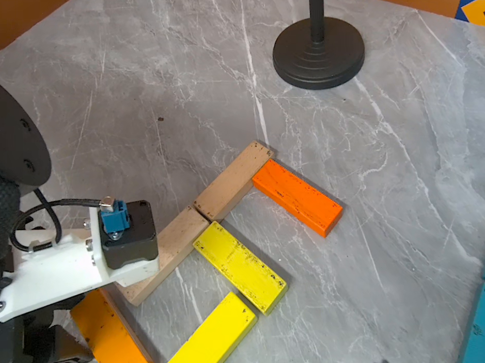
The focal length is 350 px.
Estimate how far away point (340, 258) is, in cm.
30.9
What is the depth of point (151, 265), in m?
0.241
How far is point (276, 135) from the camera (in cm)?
38.8
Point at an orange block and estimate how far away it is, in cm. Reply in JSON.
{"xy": [309, 205], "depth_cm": 32.3}
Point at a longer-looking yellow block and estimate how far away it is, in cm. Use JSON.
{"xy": [230, 321], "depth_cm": 27.7}
